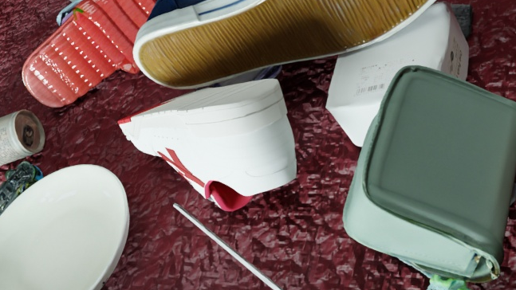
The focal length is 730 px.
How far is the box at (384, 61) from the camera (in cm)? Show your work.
Opposite edges: (327, 109), (460, 24)
True size across the line of sight ≈ 13.2 cm
Size in pixels = √((460 - 327)² + (109 - 24)²) = 158 px
Distance from the camera = focal length × true size / size in pixels = 730 × 13.2 / 158 = 61.0 cm
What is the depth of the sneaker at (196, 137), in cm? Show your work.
Opposite edges: (127, 138), (281, 87)
True size across the line of sight ≈ 14.5 cm
Size in pixels = √((281 - 127)² + (138 - 87)²) = 162 px
Distance from the camera = focal length × true size / size in pixels = 730 × 14.5 / 162 = 65.3 cm
